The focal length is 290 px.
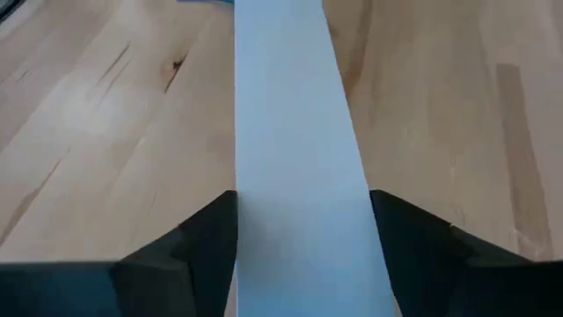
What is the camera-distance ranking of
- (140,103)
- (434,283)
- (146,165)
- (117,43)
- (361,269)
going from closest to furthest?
(434,283)
(361,269)
(146,165)
(140,103)
(117,43)

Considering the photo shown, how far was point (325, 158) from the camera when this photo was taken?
4.21 inches

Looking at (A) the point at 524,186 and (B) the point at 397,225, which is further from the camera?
(A) the point at 524,186

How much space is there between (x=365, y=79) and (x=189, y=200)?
0.135 metres

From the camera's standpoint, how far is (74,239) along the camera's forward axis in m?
0.152

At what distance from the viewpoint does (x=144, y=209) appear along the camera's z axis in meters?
0.157

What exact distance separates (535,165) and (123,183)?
0.229 m

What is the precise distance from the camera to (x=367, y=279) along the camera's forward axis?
88 mm

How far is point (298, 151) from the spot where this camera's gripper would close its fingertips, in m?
0.022

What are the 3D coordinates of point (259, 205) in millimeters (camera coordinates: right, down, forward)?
(-8, 16, 99)

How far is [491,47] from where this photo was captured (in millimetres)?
196

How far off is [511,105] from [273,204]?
0.549 feet

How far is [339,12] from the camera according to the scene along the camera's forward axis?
0.742ft

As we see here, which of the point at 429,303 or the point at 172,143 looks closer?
the point at 429,303

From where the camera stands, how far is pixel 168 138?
179 millimetres

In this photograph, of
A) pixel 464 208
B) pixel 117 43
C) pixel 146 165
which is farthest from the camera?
pixel 117 43

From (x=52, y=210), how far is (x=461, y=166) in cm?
23.0

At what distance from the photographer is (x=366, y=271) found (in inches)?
3.49

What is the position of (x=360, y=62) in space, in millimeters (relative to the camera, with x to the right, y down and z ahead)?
(54, -67, 198)

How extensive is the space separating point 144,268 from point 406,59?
0.205 meters

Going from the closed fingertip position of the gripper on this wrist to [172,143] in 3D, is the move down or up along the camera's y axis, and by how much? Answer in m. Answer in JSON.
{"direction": "up", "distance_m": 0.029}

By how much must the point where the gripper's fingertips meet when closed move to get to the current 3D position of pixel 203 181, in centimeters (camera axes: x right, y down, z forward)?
(-5.5, -0.6, 5.4)

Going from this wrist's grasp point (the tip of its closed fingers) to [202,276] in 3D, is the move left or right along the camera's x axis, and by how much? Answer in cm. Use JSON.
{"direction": "left", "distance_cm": 2.9}

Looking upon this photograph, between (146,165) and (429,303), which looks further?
(146,165)

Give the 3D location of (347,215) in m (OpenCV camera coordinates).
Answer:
(0.022, 0.019, 0.096)

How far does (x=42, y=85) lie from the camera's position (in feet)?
0.693

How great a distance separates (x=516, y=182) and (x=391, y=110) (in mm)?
75
